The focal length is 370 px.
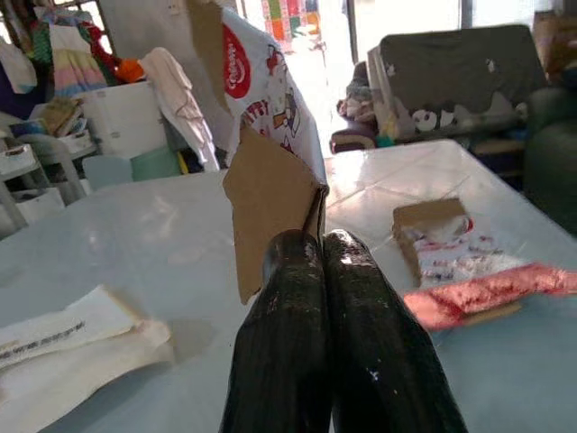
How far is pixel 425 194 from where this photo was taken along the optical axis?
1.589ft

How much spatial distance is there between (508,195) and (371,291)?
1.491 feet

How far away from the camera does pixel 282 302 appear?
65mm

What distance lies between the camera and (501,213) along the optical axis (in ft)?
1.311

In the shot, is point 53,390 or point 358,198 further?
point 358,198

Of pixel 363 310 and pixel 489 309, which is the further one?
pixel 489 309

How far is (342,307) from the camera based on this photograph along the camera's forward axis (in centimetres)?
6.7

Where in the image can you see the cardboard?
(270,198)

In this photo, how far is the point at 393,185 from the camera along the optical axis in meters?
0.536

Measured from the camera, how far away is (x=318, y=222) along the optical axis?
4.16 inches

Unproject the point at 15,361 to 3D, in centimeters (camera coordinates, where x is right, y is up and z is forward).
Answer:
(-21.3, -11.4, 28.3)

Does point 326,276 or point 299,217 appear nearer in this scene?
point 326,276

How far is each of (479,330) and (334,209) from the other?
0.264m

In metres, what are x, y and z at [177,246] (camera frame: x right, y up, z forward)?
(-0.141, -0.039, 0.460)

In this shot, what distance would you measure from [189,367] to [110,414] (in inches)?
2.17

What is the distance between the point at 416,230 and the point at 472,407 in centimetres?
18.9

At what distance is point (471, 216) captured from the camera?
40.4 centimetres

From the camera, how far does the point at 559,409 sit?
0.187 m
